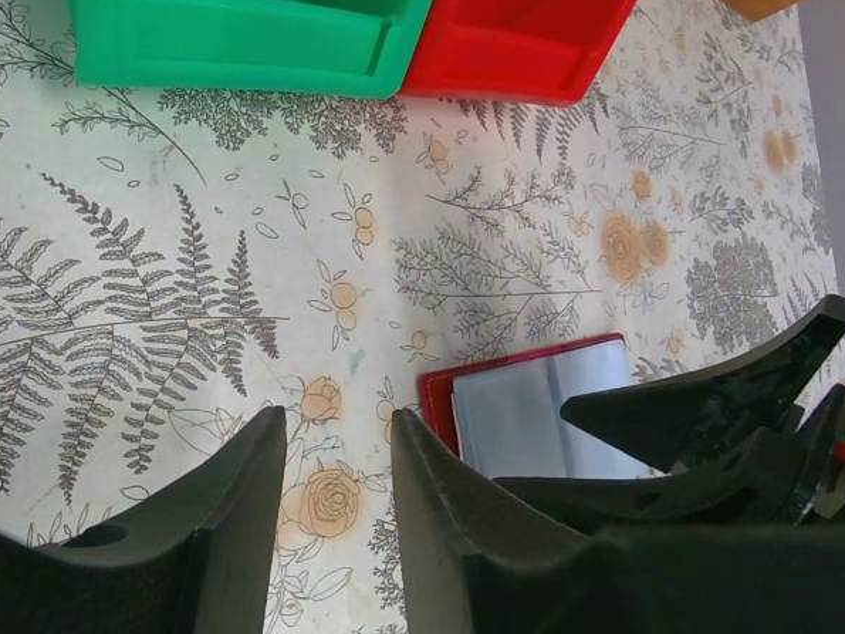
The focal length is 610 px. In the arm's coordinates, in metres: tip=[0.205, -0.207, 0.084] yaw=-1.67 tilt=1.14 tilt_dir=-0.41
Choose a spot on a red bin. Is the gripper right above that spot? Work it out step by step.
Red bin: at (506, 47)
Where the gripper would land: (213, 429)
Gap right in the picture ≈ 0.099 m
Gap up in the picture ≈ 0.158 m
Picture right, in the arm's axes = (cos(yaw), sin(yaw)) = (cos(-1.67), sin(-1.67)) = (-0.099, -0.995)
Picture up, in the arm's axes = (-sin(yaw), cos(yaw)) = (0.995, -0.099)
Move = gap right × picture right + gap up × picture up = 0.099 × (-0.099, -0.995) + 0.158 × (0.995, -0.099) = (0.147, -0.114) m
Goal = tip + move = (0.205, -0.207) + (0.147, -0.114) = (0.352, -0.321) m
Length of the move = √(0.147² + (-0.114)²) = 0.186 m
Lined up (within 0.02 m)? 0.186 ≥ 0.02, so no
